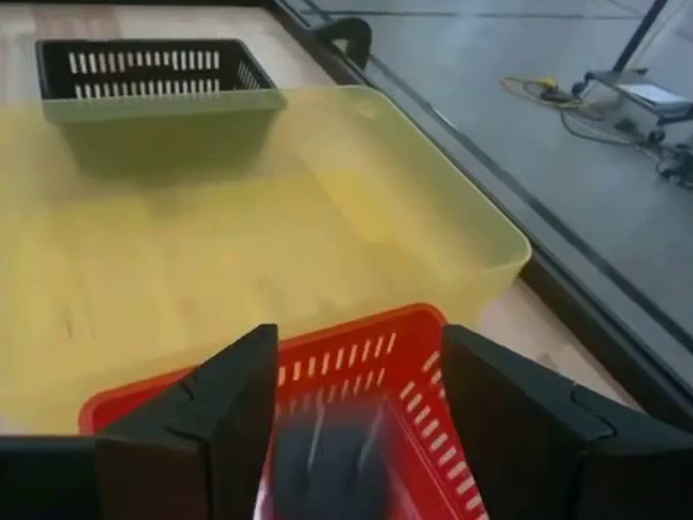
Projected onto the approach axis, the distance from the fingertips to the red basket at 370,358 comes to 8.2 cm.
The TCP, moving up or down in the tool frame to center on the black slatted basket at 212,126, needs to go 2.8 cm up.
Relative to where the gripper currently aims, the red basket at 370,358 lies 1.3 cm to the right and 5.7 cm down.
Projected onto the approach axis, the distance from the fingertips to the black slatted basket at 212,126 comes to 22.8 cm.
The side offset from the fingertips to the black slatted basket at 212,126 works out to 8.0 cm to the left.
